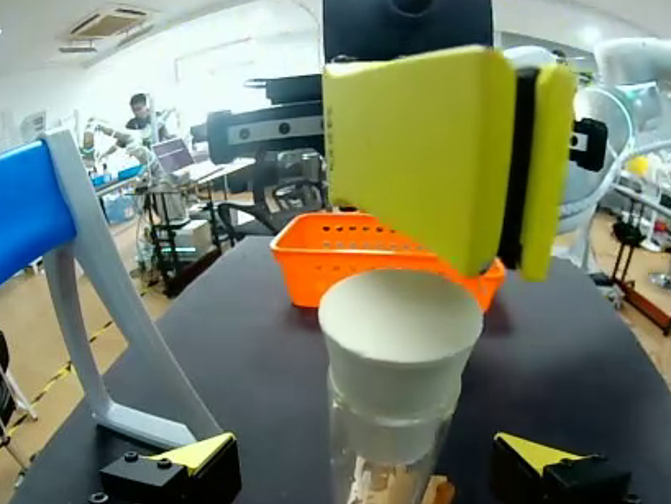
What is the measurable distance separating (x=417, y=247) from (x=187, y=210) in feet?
9.16

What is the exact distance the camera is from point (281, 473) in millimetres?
232

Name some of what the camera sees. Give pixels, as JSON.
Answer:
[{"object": "white stopper", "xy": [399, 343]}]

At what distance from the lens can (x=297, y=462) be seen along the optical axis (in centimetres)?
24.3

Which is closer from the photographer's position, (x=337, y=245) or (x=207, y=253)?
(x=337, y=245)

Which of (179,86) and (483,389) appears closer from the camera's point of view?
(483,389)

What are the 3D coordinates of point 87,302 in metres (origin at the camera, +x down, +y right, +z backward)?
(0.289, -1.894, -2.147)

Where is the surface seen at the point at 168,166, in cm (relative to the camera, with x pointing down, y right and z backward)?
(-54.9, -100.7, -190.1)

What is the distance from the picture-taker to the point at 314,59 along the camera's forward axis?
184.83 inches

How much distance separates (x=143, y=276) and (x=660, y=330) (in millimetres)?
3754

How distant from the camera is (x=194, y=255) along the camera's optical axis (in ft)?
7.96

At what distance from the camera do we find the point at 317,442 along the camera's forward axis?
0.856 feet

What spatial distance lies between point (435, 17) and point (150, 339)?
0.24 m

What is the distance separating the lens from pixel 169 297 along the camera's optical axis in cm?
212.4

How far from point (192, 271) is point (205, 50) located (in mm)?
4558

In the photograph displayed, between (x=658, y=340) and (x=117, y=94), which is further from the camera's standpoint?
(x=117, y=94)

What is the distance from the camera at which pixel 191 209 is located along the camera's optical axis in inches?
116.61

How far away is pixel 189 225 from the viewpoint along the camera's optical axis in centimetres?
248.2
